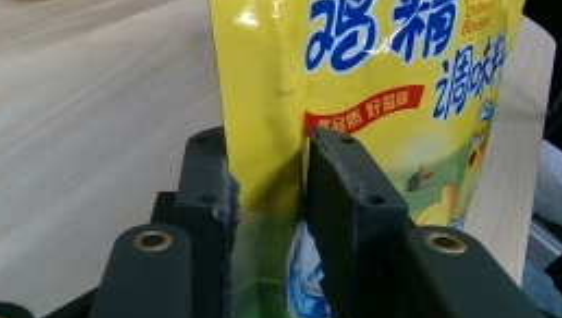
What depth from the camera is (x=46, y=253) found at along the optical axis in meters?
0.158

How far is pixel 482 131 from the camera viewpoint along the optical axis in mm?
185

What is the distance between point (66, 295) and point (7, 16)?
142mm

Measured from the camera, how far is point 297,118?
0.099 meters

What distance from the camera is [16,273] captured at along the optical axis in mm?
150

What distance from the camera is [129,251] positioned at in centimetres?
6.7

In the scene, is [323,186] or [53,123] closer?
[323,186]

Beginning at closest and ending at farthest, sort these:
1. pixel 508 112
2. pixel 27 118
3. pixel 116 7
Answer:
pixel 27 118 → pixel 116 7 → pixel 508 112

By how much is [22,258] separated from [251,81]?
0.114 meters

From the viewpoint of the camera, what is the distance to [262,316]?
0.355ft

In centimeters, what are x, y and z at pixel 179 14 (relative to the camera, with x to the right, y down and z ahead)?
(-6.1, -8.7, 27.5)

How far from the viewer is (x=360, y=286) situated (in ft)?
0.264

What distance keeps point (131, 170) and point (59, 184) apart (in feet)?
0.098

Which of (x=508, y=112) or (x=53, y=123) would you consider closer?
(x=53, y=123)

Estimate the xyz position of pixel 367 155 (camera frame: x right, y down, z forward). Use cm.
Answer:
(1.6, -0.1, 9.5)

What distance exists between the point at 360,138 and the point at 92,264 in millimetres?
104

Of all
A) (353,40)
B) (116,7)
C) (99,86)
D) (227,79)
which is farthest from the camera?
(116,7)

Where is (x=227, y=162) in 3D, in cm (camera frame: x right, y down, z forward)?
(-1.1, 0.1, 9.3)

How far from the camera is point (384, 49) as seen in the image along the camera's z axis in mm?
123

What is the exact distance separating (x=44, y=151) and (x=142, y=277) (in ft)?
0.467

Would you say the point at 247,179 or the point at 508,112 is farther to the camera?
the point at 508,112

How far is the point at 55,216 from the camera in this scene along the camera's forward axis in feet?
0.550
